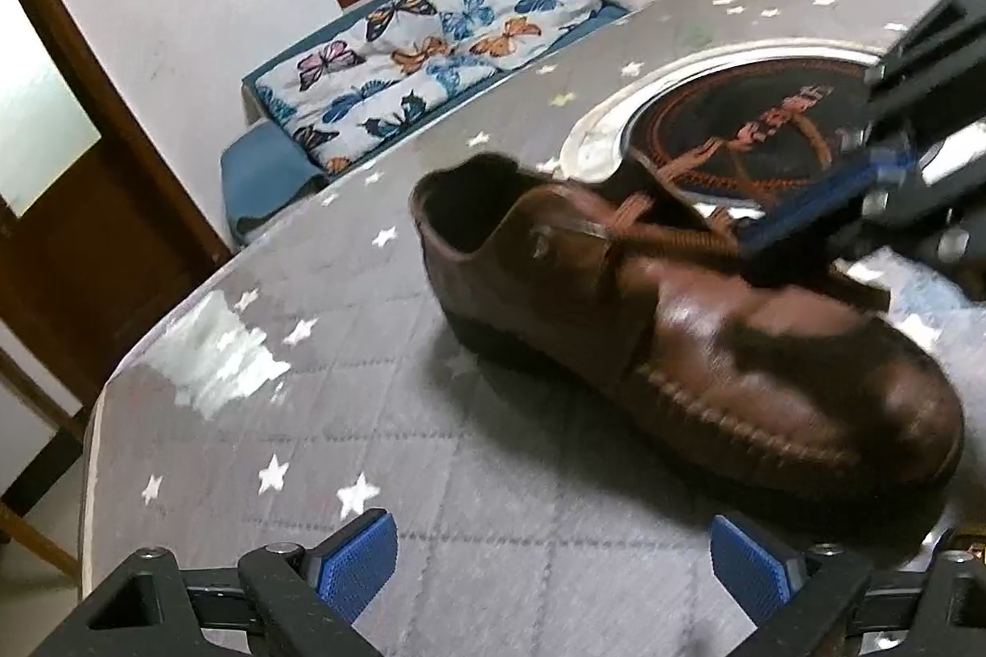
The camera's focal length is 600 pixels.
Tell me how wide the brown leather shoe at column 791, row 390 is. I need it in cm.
approx. 7.2 cm
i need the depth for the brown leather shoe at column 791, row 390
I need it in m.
approx. 0.172 m
